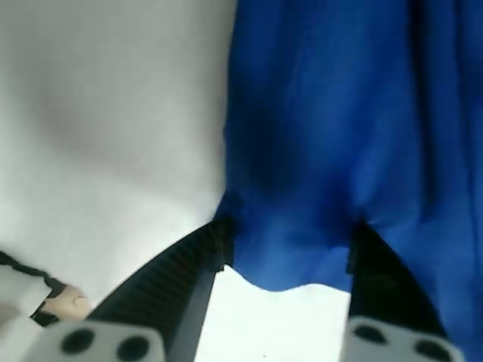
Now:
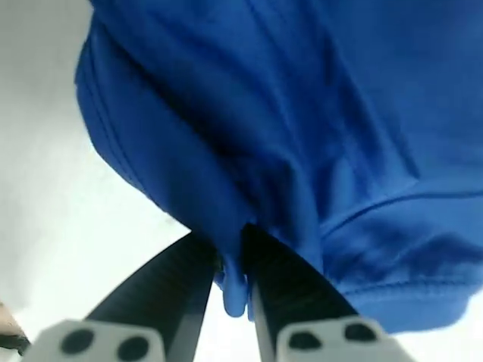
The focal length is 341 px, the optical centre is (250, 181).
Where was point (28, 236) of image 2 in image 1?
[138, 225]
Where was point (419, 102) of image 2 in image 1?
out of view
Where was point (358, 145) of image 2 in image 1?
out of view
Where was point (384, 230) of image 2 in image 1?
out of view
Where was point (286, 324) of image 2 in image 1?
on the gripper
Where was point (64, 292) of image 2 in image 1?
hidden
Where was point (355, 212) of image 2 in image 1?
out of view
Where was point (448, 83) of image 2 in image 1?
out of view
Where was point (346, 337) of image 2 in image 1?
on the gripper
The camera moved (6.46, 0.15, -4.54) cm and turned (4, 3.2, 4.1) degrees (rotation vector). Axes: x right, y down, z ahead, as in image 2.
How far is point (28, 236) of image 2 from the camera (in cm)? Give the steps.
Same point in image 1: (138, 225)
Lens distortion: small
Without the rotation = (138, 225) rotated by (-4, -3.2, -4.1) degrees = (119, 259)
Disparity in x = 119 - 28 = 91 px
Pixels from centre = 119 - 250 = -131 px
Depth = (focal length · move right - pixels from centre · move ahead) / disparity = (341 · 6.46 - (-131) · (-4.54)) / 91 = (2202.86 - 594.74) / 91 = 1608.12 / 91 = 17.7 cm
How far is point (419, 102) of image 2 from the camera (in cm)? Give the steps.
Same point in image 1: out of view, so can't triangulate
Estimated depth ≈ 13.0 cm
